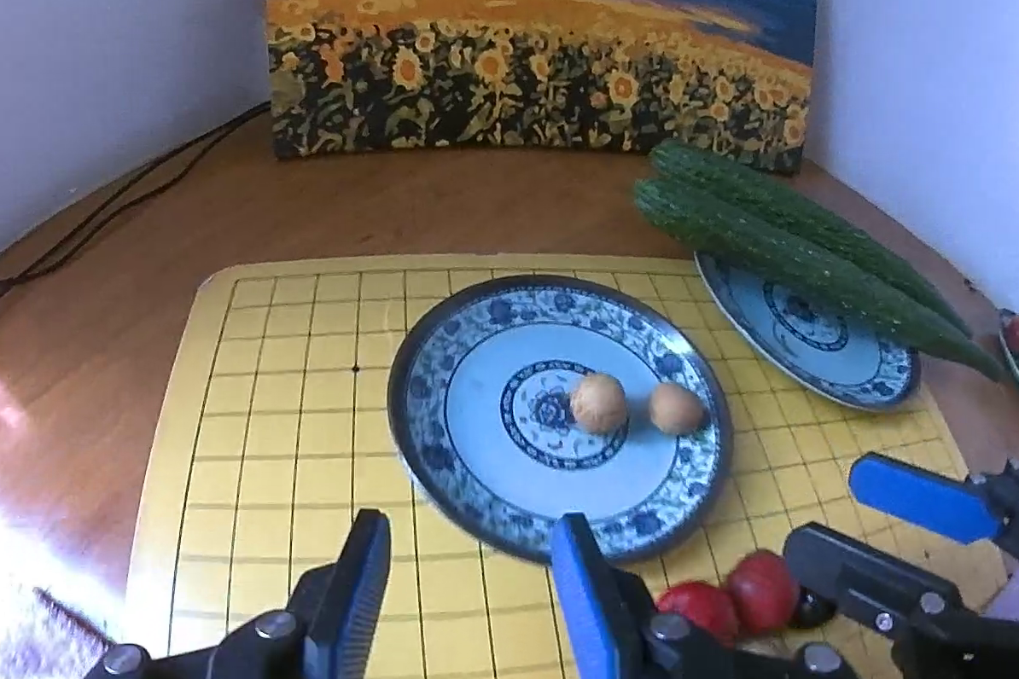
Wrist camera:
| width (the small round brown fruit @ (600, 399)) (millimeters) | 22 |
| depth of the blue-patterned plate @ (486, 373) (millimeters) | 232 |
